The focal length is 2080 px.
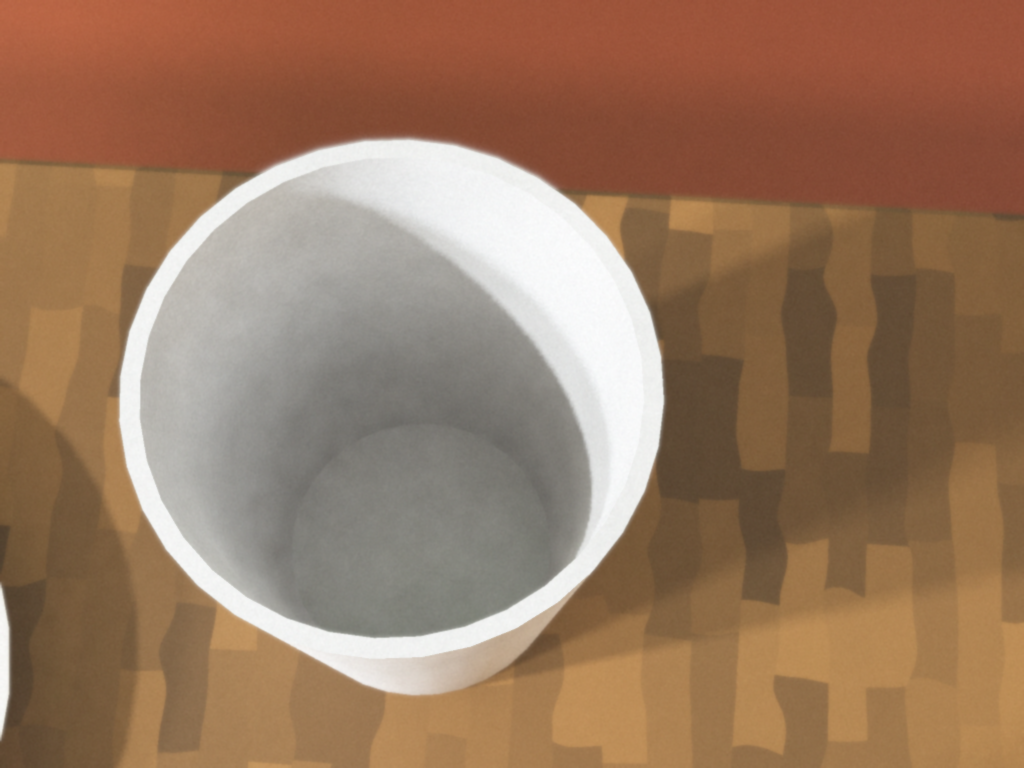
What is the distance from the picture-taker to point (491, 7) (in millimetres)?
1187

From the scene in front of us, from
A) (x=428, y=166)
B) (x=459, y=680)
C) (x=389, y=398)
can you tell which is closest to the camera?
(x=428, y=166)

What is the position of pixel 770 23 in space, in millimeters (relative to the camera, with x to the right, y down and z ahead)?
(147, -205, 1184)

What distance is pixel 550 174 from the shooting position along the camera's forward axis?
115.5cm

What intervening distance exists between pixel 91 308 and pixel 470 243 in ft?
0.39

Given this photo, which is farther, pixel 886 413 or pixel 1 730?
pixel 886 413

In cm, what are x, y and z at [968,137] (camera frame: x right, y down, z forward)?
(25.5, -13.8, 116.2)

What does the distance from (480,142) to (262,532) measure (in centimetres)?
78.9

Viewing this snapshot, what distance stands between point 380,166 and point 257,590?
0.250 ft

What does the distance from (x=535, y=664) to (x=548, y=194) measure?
0.401 ft

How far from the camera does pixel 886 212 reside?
0.44 meters

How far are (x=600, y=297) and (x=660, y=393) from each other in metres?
0.02

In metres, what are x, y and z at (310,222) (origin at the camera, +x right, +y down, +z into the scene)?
(-0.033, -0.026, 0.339)

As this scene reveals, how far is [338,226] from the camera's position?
34.4 cm

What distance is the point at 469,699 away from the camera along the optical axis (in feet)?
1.34

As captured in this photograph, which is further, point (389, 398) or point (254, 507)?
point (389, 398)

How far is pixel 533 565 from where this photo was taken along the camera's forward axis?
41.4cm

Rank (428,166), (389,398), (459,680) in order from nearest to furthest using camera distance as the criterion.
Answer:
(428,166) < (459,680) < (389,398)

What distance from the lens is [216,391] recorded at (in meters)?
0.35

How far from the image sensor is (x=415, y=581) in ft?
1.35

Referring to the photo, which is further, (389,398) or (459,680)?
(389,398)

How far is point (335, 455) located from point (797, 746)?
0.11 m

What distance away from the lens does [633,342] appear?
1.047ft
